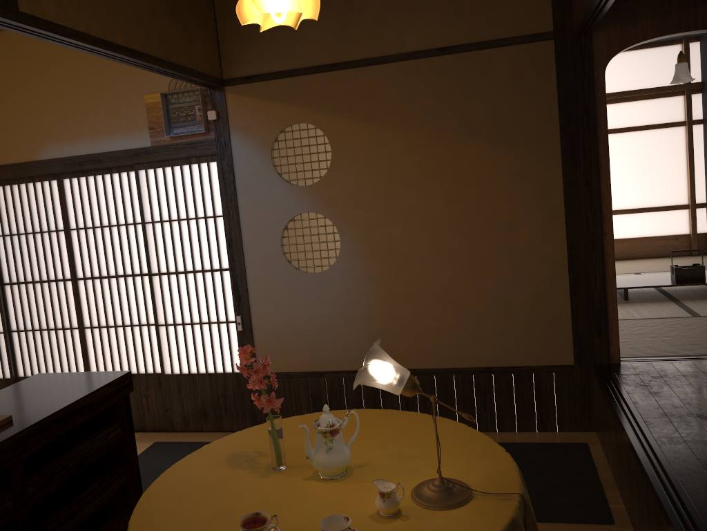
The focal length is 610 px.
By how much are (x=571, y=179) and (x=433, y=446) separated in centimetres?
211

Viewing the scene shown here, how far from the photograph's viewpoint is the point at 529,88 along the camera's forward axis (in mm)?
3728

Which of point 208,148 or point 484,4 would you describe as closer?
point 484,4

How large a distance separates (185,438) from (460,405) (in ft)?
6.54

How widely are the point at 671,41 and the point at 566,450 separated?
573 centimetres

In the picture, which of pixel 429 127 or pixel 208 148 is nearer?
pixel 429 127

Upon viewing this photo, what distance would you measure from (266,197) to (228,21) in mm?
1201

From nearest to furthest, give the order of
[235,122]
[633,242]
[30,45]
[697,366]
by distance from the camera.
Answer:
[697,366] → [235,122] → [30,45] → [633,242]

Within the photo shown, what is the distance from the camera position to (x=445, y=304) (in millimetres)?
4000

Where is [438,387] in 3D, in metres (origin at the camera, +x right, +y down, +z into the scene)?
(0.56, 0.93, 4.07)

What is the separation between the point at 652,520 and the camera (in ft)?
7.88

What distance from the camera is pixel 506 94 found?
12.3 ft

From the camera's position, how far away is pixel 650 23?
3.54 m

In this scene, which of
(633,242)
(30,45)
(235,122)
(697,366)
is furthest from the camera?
(633,242)

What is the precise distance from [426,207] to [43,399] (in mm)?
2441

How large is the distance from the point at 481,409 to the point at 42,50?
4.00 meters

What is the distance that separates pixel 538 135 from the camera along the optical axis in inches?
148

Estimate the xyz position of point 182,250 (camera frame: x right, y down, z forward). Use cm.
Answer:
(-123, 2, 439)

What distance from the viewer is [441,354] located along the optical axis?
4.05m

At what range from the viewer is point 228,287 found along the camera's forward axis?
20.1 ft

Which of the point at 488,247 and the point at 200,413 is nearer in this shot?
the point at 488,247

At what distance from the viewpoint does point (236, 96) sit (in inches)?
163

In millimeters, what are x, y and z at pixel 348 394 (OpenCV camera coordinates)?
(-36, 1010, 4221)
